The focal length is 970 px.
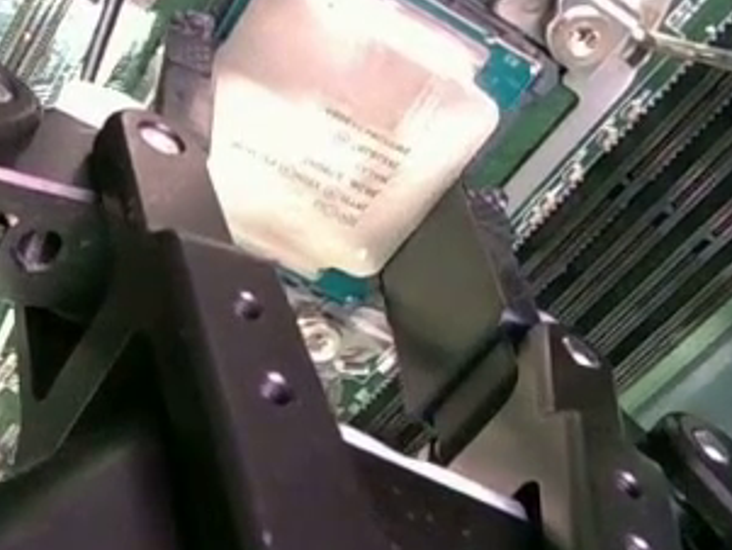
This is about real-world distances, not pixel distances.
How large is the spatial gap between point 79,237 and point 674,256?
4.52 inches

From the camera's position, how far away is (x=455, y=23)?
0.472 feet

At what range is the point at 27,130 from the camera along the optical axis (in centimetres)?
10.1

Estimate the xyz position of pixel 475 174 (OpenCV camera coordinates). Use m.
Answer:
(0.018, -0.017, 0.165)

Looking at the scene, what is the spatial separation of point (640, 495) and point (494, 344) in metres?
0.03

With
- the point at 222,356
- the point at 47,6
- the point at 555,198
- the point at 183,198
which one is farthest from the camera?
the point at 555,198

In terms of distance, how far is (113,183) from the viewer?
0.333ft

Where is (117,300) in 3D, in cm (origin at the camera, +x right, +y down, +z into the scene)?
(-2.4, 0.3, 9.3)

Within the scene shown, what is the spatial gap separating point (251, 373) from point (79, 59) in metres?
0.09

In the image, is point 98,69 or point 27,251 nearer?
point 27,251

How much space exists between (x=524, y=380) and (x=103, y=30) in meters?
0.08

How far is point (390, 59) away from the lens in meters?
0.14

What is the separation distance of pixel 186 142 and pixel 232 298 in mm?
30

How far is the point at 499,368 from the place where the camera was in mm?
121

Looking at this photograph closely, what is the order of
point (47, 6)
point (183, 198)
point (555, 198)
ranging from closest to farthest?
point (183, 198)
point (47, 6)
point (555, 198)

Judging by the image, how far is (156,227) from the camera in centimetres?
9.1

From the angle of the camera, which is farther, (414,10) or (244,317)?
(414,10)

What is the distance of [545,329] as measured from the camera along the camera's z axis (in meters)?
0.12

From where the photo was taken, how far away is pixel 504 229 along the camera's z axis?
0.14 meters

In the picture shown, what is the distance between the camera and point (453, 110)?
15.0 centimetres

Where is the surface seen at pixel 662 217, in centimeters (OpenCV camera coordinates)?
(5.0, -1.0, 17.3)

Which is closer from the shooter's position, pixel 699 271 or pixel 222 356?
pixel 222 356

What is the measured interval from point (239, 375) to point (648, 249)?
0.12 metres
